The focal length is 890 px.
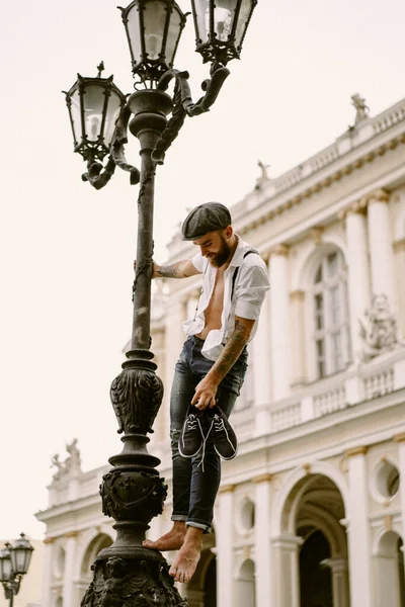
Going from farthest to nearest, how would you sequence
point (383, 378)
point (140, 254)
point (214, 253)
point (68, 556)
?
point (68, 556)
point (383, 378)
point (140, 254)
point (214, 253)

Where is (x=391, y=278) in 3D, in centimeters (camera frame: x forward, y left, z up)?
(2408, -510, 67)

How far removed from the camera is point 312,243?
27359 mm

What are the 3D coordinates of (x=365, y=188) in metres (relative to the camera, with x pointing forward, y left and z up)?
(25.53, -4.65, 3.29)

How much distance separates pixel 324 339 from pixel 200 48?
2132cm

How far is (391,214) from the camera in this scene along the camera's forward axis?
985 inches

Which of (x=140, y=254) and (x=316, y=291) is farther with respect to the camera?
(x=316, y=291)

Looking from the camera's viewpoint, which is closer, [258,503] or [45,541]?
[258,503]

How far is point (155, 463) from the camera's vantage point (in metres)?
4.84

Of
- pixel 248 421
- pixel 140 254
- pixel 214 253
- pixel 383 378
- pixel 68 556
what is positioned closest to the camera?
pixel 214 253

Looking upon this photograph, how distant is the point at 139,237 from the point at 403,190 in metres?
20.7

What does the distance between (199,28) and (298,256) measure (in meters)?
22.2

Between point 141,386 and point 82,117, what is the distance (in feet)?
9.52

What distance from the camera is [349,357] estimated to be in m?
25.2

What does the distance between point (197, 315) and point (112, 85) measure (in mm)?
3037

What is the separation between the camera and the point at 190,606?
28.1 metres

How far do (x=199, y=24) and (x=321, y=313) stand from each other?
71.4ft

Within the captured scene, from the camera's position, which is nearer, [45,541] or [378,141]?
[378,141]

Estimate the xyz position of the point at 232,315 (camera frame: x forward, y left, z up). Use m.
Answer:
(4.21, -0.14, -0.06)

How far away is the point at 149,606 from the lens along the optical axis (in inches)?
168

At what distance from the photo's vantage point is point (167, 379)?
3084 centimetres

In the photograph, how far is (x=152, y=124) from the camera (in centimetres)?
573

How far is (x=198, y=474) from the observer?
4070 mm
